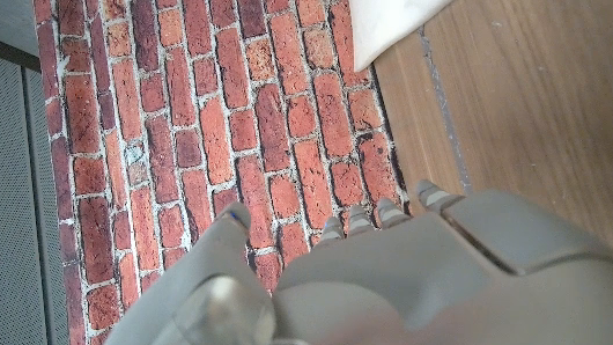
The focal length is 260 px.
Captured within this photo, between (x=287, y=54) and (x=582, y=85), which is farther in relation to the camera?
(x=287, y=54)

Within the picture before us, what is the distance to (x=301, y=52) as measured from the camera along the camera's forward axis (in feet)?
1.916

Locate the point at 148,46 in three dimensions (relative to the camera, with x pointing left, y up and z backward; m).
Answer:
(0.385, 0.283, -0.648)

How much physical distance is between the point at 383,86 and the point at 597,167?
0.412 metres

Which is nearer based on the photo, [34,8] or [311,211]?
[311,211]

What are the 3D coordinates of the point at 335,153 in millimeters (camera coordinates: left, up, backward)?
(-65, 38, -547)

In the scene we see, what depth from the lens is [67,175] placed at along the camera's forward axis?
64.6 cm

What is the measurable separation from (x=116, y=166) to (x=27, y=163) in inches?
41.49

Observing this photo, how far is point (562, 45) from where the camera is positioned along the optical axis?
0.113 m

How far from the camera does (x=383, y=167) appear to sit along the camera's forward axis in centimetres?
52.7

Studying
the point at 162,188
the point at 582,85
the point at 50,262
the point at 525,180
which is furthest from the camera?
the point at 50,262

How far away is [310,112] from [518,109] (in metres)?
0.442

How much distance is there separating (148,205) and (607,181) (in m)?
0.717

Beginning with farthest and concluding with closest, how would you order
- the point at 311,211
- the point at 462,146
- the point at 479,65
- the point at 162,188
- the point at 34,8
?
the point at 34,8, the point at 162,188, the point at 311,211, the point at 462,146, the point at 479,65

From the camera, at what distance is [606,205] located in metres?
0.110

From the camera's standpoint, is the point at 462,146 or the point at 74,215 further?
the point at 74,215

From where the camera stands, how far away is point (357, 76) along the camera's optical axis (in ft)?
1.817

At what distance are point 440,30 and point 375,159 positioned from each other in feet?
1.055

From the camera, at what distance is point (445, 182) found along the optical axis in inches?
11.47

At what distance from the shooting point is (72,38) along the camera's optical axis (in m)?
0.690

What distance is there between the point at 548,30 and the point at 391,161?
41.3 centimetres

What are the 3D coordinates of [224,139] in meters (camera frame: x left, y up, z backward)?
(0.183, 0.069, -0.594)

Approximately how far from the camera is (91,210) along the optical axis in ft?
2.116
